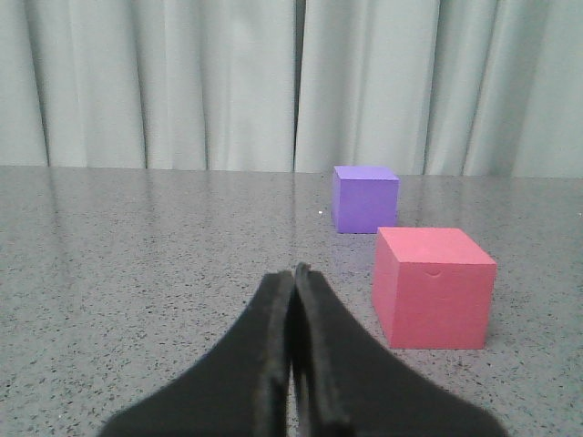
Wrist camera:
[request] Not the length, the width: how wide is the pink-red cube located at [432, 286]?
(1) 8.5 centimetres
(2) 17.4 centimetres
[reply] 1
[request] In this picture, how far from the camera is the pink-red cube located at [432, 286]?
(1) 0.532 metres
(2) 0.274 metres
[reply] 2
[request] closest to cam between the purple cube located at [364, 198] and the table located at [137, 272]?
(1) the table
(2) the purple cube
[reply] 1
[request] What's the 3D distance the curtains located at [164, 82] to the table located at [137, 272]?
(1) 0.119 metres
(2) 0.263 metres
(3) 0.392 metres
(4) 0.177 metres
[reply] 3
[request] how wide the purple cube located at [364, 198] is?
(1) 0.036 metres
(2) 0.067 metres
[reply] 2
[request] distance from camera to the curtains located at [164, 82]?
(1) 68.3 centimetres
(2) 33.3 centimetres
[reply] 1
